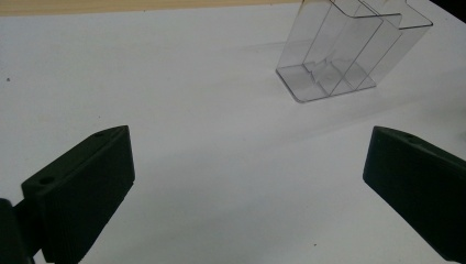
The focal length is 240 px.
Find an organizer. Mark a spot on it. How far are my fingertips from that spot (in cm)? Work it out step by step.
Where the fingertips would meet: at (254, 136), depth ≈ 11.2 cm
Organizer: at (353, 35), depth ≈ 20.1 cm
Forward = object depth - fingertip depth = 20.1 - 11.2 = 8.9 cm
Right of the fingertips ≈ 9.2 cm
Down from the fingertips ≈ -8.4 cm
Straight-line distance = √(forward² + right² + down²) = √(8.9² + 9.2² + (-8.4)²) = 15.3 cm
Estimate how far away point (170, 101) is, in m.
0.24
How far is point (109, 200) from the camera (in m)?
0.08
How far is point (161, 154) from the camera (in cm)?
20.2
